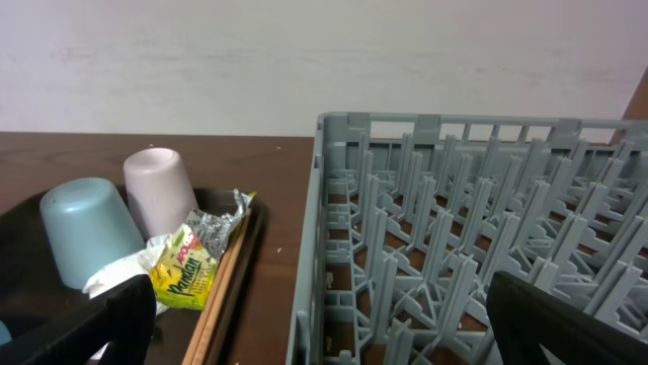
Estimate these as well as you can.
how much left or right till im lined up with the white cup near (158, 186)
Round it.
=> left by 16 centimetres
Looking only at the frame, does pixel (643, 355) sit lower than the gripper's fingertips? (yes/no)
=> yes
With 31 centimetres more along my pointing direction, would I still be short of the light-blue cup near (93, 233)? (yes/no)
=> no
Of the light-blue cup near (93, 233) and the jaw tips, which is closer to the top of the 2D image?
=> the light-blue cup near (93, 233)
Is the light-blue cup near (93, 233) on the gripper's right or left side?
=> left
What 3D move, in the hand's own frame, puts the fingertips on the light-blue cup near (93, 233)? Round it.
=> left by 20 centimetres, down by 9 centimetres, forward by 16 centimetres
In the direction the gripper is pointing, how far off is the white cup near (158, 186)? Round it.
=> 22 centimetres
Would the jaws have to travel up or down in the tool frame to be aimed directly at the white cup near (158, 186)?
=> down
